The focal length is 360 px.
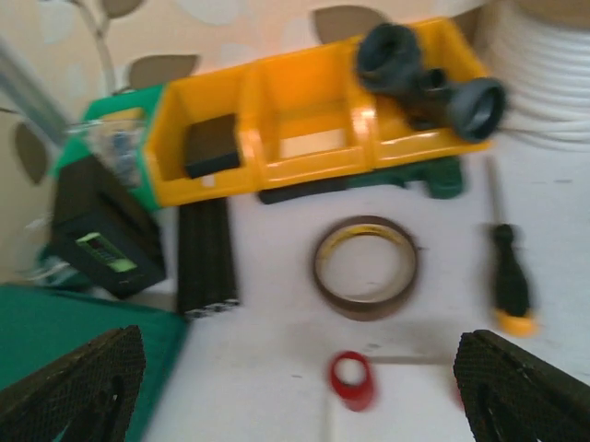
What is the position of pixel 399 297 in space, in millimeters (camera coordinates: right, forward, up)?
(80, 291, -59)

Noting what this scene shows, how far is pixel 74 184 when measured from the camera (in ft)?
1.034

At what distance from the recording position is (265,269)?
1.184 ft

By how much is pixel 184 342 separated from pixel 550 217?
1.164 ft

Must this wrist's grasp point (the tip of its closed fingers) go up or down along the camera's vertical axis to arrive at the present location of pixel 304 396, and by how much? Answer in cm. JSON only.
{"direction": "down", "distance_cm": 10.1}

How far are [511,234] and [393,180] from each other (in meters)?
0.125

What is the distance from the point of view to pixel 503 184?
1.163 ft

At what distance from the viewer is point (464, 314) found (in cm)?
29.0

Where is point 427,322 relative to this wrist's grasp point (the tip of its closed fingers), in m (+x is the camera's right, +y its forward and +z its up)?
(0.103, 0.198, -0.046)

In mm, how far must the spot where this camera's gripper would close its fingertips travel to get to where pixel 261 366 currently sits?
228

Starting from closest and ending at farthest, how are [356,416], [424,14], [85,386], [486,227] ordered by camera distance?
[85,386] < [356,416] < [486,227] < [424,14]

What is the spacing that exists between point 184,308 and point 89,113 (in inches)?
13.61

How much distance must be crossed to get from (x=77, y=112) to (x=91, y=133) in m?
0.104

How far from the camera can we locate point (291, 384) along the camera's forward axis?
0.949 feet

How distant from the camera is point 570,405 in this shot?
0.057m

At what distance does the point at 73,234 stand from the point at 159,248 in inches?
4.02

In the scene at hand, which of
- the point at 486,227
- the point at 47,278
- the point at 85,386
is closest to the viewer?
the point at 85,386

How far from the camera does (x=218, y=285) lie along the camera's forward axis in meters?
0.339

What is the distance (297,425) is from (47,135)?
0.528 metres

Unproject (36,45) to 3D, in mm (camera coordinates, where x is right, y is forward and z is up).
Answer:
(-344, 462, 234)

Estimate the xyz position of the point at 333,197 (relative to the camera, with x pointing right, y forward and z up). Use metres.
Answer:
(0.036, 0.395, 0.031)

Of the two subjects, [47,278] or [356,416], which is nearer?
[356,416]

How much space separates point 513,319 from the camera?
256 mm

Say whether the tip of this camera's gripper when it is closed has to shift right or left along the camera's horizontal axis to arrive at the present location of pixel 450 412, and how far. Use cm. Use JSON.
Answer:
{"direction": "right", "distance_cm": 10.0}

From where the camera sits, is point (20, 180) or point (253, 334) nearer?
point (253, 334)

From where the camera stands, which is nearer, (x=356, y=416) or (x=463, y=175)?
(x=356, y=416)

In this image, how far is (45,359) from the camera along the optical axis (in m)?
0.303
